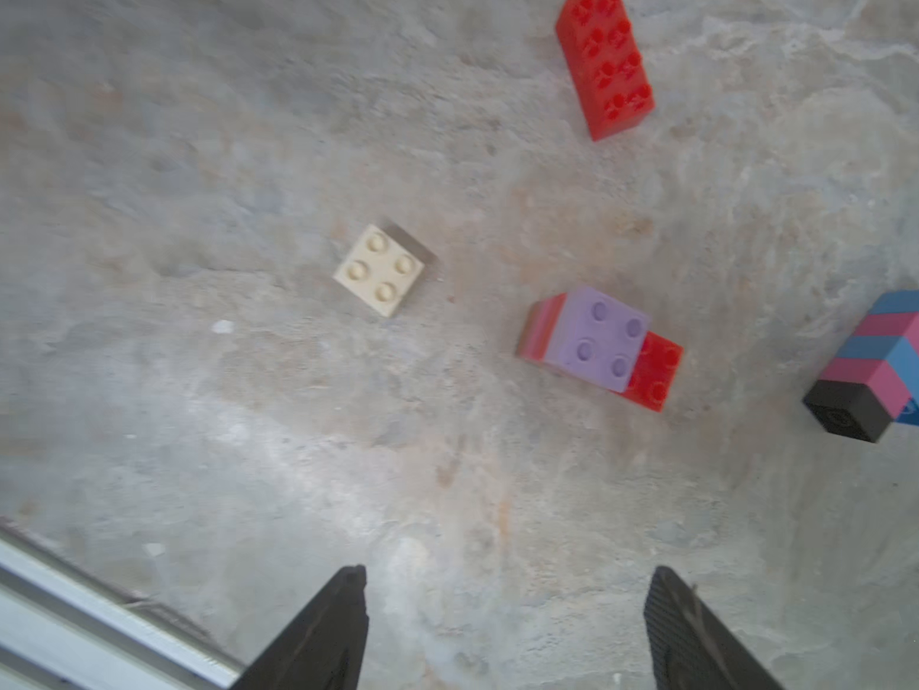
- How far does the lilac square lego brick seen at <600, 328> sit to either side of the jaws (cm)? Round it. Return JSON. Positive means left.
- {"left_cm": -4}
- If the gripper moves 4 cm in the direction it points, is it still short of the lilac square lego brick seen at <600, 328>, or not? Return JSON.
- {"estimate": true}
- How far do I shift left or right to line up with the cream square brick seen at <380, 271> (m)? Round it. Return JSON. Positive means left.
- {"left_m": 0.06}
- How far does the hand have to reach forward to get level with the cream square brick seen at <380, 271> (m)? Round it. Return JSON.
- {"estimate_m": 0.13}
